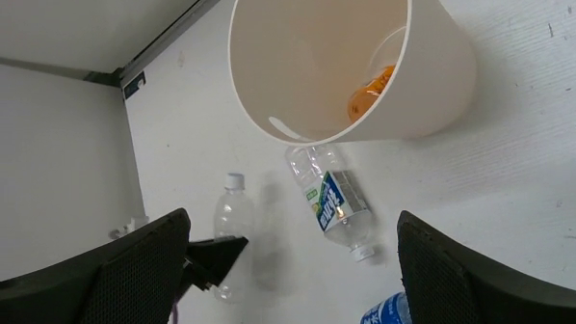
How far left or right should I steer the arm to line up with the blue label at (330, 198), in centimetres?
Right: 3.6 centimeters
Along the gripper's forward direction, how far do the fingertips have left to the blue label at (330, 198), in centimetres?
22.8 centimeters
